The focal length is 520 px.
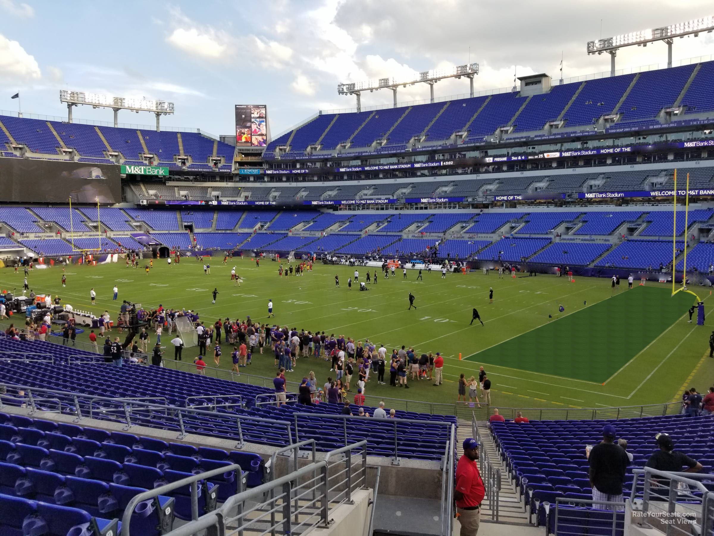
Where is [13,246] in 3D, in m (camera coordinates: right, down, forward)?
(-39.35, -2.51, 59.97)

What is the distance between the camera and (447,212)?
74.8 metres

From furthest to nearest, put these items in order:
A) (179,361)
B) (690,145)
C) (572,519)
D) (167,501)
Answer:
(690,145)
(179,361)
(572,519)
(167,501)

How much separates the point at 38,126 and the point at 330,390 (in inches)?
3243

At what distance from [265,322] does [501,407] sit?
1587 centimetres

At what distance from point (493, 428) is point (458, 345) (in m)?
11.5

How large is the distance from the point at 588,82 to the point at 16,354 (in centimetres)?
7789

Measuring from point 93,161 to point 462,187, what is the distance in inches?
2170

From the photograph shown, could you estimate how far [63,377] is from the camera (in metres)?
13.9

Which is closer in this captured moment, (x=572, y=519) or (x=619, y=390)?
(x=572, y=519)

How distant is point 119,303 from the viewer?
34.5m

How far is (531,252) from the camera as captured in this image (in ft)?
187

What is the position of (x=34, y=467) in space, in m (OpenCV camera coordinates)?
(-3.64, 2.25, 5.90)

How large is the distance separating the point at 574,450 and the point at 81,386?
1125cm

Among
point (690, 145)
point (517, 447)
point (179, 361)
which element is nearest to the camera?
point (517, 447)

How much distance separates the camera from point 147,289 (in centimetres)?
4038

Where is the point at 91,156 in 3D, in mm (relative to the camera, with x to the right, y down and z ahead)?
(-40265, -16850, 79375)

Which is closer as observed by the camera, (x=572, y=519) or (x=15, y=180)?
(x=572, y=519)

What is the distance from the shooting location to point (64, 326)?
25484 millimetres

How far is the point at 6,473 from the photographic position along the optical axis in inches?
199

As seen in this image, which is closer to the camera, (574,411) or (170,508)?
(170,508)

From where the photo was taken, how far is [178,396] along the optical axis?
12.8m

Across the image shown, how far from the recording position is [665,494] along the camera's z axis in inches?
256
